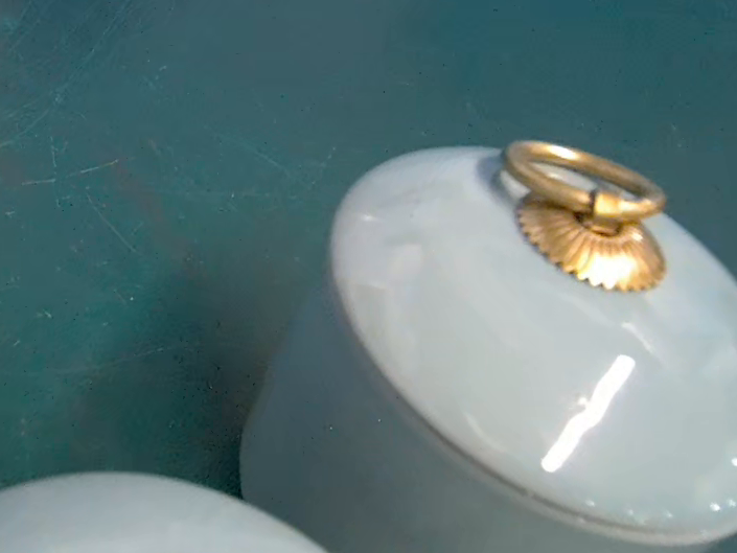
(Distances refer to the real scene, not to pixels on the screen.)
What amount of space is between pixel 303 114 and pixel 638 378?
188 millimetres

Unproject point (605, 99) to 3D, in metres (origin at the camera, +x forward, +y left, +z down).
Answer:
(0.368, -0.096, -0.074)

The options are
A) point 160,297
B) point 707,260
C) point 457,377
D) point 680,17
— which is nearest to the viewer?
point 457,377

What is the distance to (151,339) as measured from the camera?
0.626ft

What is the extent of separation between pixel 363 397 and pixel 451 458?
0.01 meters

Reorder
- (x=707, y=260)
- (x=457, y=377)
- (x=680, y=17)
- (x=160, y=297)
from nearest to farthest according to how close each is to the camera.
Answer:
(x=457, y=377)
(x=707, y=260)
(x=160, y=297)
(x=680, y=17)

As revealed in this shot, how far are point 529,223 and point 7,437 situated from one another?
121mm

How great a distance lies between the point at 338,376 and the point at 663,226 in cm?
6.0

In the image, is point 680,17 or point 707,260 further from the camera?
point 680,17

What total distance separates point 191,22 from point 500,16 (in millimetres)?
166

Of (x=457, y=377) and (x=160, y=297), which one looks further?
(x=160, y=297)

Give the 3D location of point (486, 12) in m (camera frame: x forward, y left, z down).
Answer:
(0.392, -0.053, -0.124)

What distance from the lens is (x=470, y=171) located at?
0.446ft

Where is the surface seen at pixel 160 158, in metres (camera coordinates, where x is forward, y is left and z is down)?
(0.237, 0.071, -0.038)

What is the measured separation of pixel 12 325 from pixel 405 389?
0.379 ft

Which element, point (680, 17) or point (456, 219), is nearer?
point (456, 219)

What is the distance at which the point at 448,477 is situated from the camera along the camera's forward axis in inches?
4.56

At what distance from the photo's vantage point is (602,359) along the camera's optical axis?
0.12 m

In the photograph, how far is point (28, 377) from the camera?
0.17m

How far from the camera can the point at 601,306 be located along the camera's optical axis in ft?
0.41

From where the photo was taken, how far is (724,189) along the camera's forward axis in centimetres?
34.8

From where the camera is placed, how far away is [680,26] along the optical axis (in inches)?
17.63

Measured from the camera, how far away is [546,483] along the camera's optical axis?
0.372 ft
